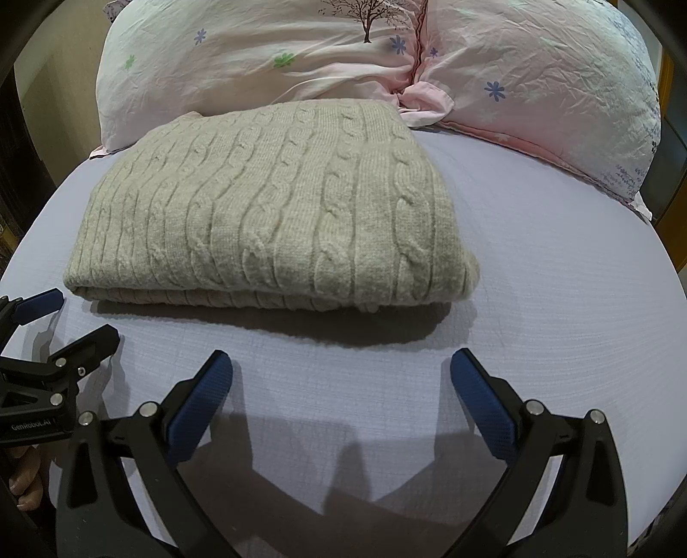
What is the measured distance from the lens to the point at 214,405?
0.288ft

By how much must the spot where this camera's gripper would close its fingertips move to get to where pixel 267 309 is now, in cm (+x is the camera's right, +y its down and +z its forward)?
(-3.8, -2.4, 0.2)

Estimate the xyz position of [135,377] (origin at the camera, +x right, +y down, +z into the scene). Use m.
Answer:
(-0.113, 0.052, 0.107)

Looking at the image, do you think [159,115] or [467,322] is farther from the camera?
[159,115]

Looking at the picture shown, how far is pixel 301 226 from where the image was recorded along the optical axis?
0.09 m

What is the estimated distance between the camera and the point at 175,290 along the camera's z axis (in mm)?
111

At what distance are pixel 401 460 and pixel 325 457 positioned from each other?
32mm

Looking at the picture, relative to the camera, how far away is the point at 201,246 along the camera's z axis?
94mm

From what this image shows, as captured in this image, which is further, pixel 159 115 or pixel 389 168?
pixel 159 115

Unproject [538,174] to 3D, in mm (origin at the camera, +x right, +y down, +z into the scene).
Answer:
(229, -126, 220)

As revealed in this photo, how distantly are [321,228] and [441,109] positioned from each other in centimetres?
26.0

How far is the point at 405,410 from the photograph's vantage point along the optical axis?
103 mm

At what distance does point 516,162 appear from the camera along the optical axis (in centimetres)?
23.0

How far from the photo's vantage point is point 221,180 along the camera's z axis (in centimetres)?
10.6

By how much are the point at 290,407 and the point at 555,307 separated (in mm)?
166

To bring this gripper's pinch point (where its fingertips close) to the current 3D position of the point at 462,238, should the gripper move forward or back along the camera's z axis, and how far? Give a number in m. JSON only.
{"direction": "forward", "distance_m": 0.029}

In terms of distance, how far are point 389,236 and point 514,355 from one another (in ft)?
0.31

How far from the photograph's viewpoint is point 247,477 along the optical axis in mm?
85

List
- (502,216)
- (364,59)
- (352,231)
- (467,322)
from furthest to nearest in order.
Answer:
1. (364,59)
2. (502,216)
3. (467,322)
4. (352,231)

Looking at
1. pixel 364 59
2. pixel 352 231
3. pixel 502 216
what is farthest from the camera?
pixel 364 59

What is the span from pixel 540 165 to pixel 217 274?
1.208 feet

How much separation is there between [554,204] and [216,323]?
0.30 metres

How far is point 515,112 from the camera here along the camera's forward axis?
0.21 meters

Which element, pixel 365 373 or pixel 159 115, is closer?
pixel 365 373

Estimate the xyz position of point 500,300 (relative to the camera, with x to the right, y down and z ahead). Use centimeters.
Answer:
(9.3, 0.9, 13.2)

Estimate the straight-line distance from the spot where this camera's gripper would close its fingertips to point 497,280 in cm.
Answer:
10.3

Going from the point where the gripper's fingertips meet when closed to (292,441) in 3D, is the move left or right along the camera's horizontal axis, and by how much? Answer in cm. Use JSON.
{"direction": "left", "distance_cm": 2.1}
